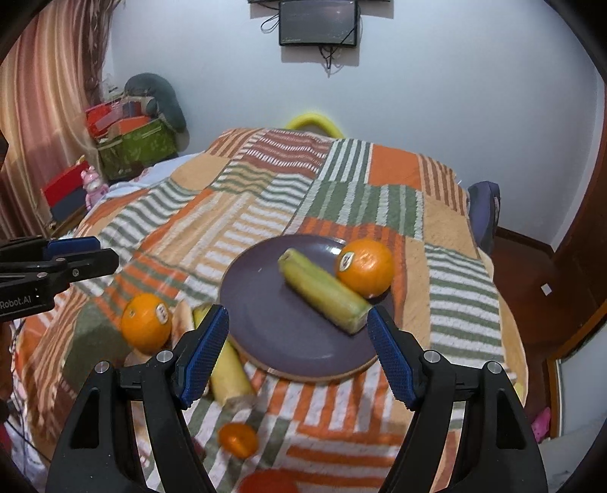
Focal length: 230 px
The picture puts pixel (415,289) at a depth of 26 centimeters.
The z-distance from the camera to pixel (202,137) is 137 centimeters.
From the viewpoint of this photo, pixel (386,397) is 18 centimeters away.
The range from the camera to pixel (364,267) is 23 centimeters.
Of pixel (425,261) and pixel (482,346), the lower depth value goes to pixel (482,346).
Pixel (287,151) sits 52 centimeters from the camera.
